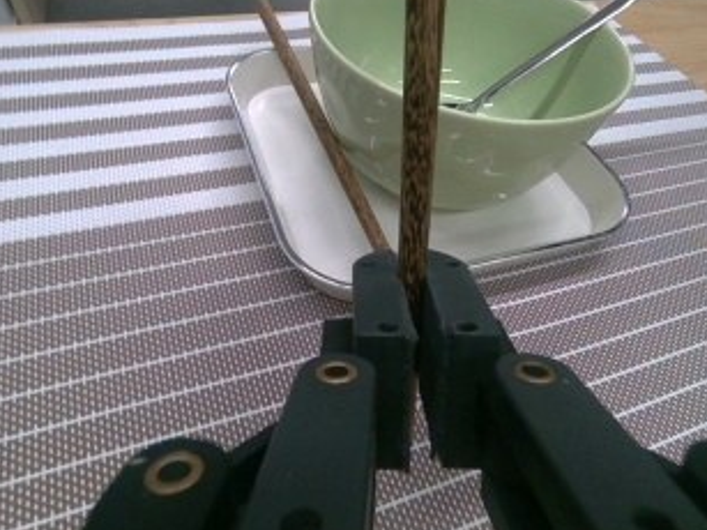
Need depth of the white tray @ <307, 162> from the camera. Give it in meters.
about 0.222 m
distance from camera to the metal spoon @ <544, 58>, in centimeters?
about 20.8 cm
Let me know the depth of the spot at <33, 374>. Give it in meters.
about 0.152 m
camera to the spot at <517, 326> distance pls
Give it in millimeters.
about 186 mm
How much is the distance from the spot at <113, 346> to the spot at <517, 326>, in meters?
about 0.141 m
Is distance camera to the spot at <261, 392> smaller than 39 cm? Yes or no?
yes
